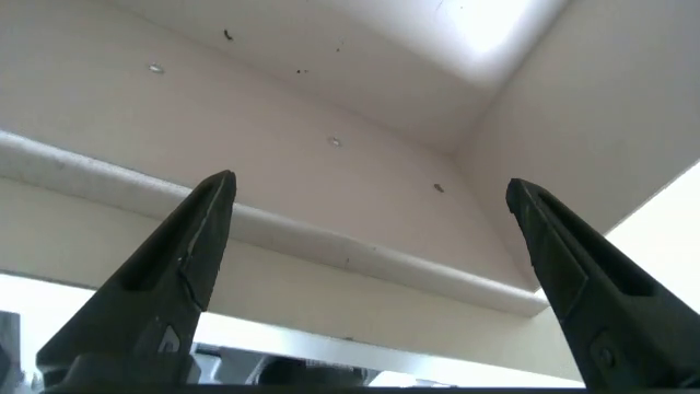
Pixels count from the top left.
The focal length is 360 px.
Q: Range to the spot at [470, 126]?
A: 0.266 metres.
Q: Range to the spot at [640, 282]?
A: 0.077 metres.
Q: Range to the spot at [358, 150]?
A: 0.213 metres.
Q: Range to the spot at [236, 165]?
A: 0.152 metres.
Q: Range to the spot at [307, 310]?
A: 0.135 metres.
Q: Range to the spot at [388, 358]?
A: 0.142 metres.
